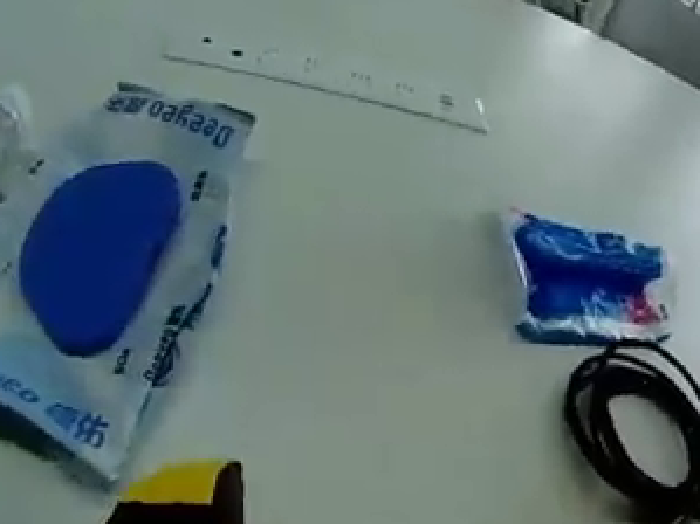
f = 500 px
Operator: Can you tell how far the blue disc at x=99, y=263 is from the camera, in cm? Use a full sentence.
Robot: The estimated depth of the blue disc at x=99, y=263 from the camera is 21.6 centimetres.
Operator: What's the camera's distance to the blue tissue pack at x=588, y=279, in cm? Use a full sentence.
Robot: From the viewpoint of this photo, the blue tissue pack at x=588, y=279 is 30.0 centimetres away.
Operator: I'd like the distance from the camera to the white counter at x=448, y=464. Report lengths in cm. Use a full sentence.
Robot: The camera sees the white counter at x=448, y=464 at a depth of 21.0 centimetres.
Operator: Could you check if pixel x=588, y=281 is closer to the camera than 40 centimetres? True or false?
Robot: True
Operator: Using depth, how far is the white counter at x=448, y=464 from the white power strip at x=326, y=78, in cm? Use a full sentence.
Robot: As the crow flies, the white counter at x=448, y=464 to the white power strip at x=326, y=78 is 32.3 centimetres.
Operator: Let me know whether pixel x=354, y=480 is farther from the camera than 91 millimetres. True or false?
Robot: True
